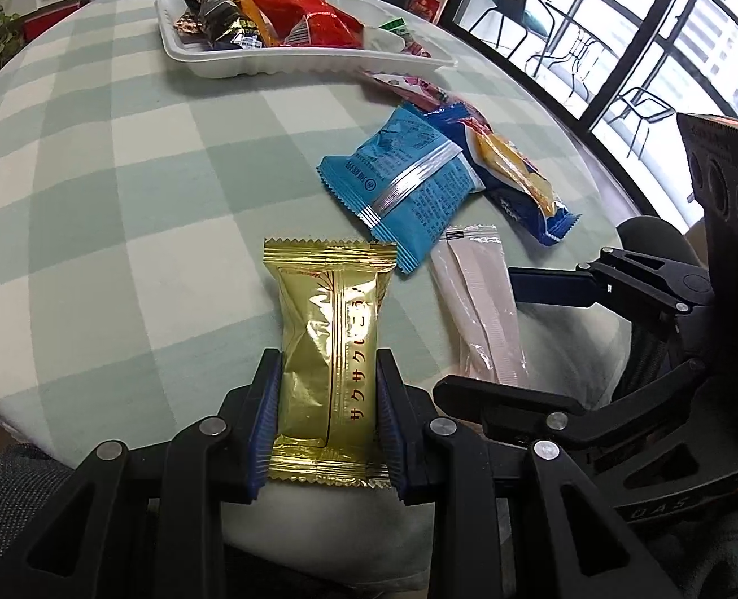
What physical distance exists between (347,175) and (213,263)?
0.296ft

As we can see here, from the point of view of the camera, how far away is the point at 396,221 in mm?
186

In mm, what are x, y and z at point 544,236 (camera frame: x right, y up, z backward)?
(126, 42, -223)

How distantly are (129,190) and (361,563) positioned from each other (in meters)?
0.221

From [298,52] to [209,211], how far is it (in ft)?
0.544

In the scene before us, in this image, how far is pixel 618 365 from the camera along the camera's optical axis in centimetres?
22.5

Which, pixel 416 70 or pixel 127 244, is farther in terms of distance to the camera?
pixel 416 70

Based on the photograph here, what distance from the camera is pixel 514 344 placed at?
16.7cm

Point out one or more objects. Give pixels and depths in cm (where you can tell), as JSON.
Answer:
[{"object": "green checked cloth", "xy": [110, 192], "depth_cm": 14.9}, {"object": "gold snack packet", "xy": [329, 356], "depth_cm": 11.4}, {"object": "chair", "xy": [658, 249]}, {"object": "white tray", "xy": [280, 62], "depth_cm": 23.1}]

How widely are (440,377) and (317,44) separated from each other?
295 mm

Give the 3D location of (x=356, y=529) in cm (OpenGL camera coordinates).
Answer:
(-0.2, -9.7, -12.2)

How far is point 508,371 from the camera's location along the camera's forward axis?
164mm

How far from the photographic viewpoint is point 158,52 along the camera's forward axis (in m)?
0.222

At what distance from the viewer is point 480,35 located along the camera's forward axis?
229.0 cm

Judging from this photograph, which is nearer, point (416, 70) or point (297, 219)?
point (297, 219)

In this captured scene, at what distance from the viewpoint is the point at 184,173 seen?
17.2 centimetres

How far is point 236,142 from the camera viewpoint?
19.5cm

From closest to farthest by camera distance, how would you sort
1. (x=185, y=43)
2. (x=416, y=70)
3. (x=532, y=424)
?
(x=532, y=424) → (x=185, y=43) → (x=416, y=70)
